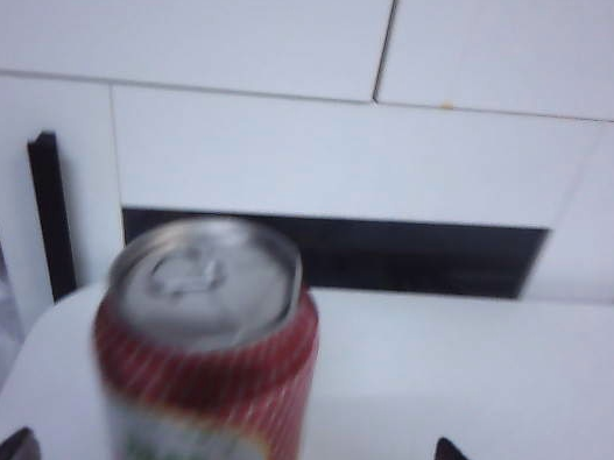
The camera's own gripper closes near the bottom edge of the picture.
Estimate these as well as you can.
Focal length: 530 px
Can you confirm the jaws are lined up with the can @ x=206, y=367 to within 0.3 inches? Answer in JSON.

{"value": false}

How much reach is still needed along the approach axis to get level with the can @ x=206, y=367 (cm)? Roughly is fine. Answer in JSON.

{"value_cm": 3}

